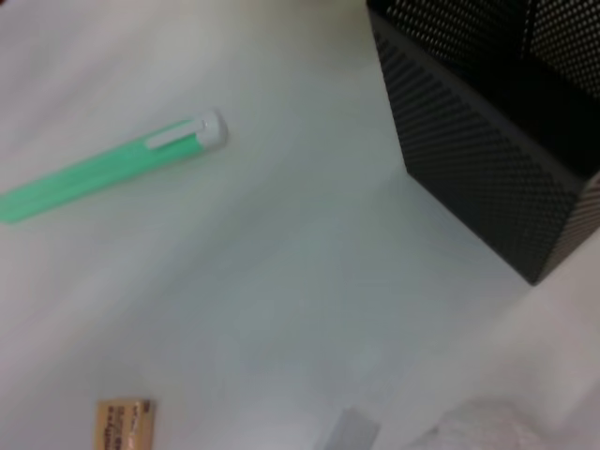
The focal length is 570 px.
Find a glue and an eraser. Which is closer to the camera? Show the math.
Glue: at (104, 170), depth ≈ 28.0 cm
Eraser: at (126, 423), depth ≈ 23.3 cm
Depths: 23.3 < 28.0
Closer: eraser
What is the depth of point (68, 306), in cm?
26.9
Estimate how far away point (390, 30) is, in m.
0.142
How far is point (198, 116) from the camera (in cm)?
27.6
